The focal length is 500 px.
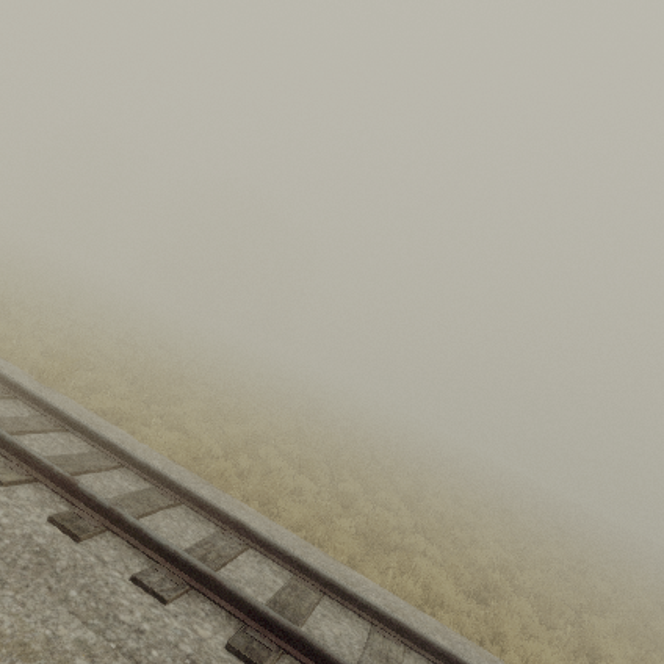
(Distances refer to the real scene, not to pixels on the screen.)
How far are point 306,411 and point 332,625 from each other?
18.7 metres

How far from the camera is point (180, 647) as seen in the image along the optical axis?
4481 mm

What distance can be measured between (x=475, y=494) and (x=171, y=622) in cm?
2010

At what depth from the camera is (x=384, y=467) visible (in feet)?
68.8

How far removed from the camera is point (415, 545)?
11706 millimetres

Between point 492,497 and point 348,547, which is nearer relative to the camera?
point 348,547

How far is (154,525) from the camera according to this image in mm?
6197

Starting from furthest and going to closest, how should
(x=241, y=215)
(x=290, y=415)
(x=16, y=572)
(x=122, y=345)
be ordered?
1. (x=241, y=215)
2. (x=290, y=415)
3. (x=122, y=345)
4. (x=16, y=572)

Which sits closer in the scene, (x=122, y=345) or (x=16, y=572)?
(x=16, y=572)

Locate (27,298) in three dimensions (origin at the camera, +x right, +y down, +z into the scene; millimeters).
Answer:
(-10792, -1280, 17929)

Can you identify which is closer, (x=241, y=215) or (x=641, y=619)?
(x=641, y=619)

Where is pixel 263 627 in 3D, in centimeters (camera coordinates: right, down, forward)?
(-64, 275, 508)

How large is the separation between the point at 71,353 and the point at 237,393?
24.8 feet

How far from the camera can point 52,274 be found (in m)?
30.1

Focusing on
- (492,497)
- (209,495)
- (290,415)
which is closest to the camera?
(209,495)

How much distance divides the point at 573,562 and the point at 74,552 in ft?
59.2

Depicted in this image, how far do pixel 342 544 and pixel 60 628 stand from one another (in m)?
5.79

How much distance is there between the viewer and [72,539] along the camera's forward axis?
5.15 m

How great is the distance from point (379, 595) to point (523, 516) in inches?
783
